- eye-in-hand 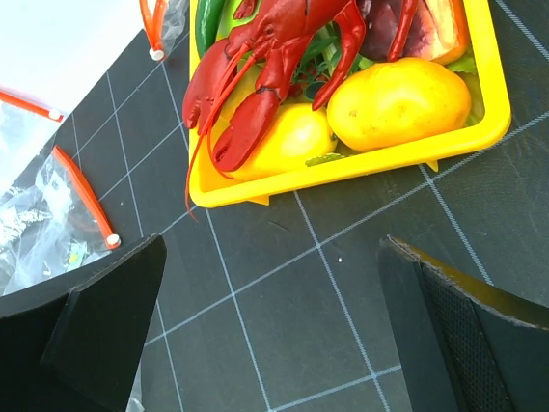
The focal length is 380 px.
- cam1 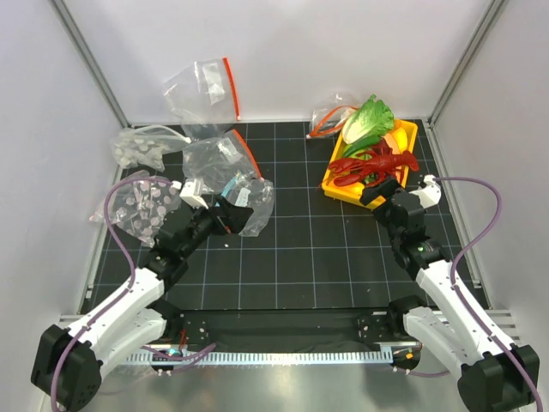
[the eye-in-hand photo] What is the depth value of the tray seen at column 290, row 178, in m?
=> 0.274 meters from the camera.
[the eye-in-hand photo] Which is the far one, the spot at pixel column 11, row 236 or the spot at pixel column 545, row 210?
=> Probably the spot at pixel column 11, row 236.
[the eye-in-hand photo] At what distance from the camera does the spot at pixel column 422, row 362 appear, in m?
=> It's roughly 0.108 meters from the lens.
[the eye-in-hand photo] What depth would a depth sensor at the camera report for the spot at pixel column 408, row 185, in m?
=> Roughly 0.286 meters.
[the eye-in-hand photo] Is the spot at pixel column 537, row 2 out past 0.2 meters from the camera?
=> yes
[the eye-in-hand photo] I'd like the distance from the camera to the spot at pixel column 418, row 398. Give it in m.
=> Looks like 0.111 meters.
